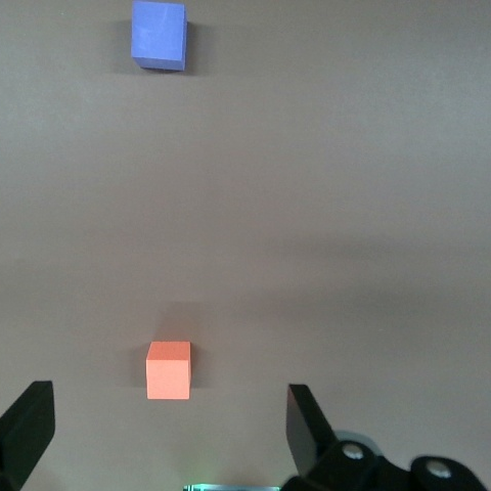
Find the distance between the blue block @ (160, 25) and the camera.
a: 45.1 centimeters b: 92.5 centimeters
Answer: a
Shift needed to aim at the blue block @ (160, 25), excluding any forward motion?
a: right 3.2 centimeters, down 27.9 centimeters b: left 3.2 centimeters, down 27.9 centimeters c: right 3.2 centimeters, up 27.9 centimeters d: left 3.2 centimeters, up 27.9 centimeters
Answer: d
